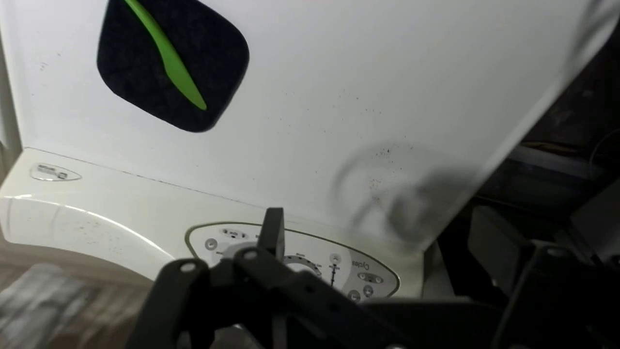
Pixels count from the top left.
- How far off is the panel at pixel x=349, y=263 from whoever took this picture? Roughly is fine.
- It's roughly 593 millimetres from the lens.
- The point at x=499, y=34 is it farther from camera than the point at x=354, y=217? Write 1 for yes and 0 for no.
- 0
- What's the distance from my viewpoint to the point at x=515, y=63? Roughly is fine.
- I'd say 440 millimetres.
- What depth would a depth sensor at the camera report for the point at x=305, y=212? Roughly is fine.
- Close to 599 millimetres.
